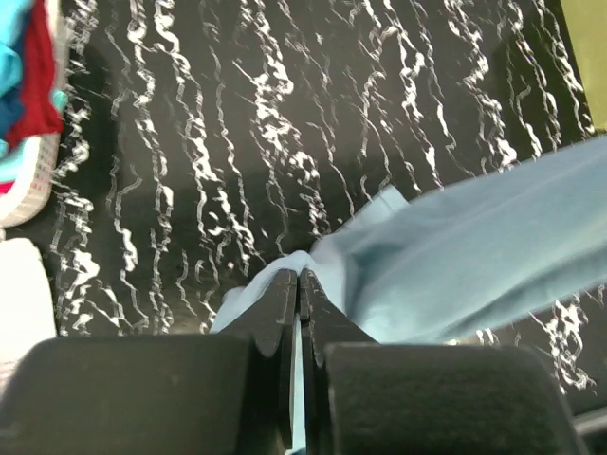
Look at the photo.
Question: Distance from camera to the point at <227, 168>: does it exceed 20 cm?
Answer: Yes.

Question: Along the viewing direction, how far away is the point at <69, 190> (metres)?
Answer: 0.459

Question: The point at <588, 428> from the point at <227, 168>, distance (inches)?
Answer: 23.3

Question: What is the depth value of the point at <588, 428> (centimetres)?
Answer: 48.6

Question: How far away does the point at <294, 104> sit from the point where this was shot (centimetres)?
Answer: 52.5

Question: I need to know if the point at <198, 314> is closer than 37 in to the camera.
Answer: Yes.

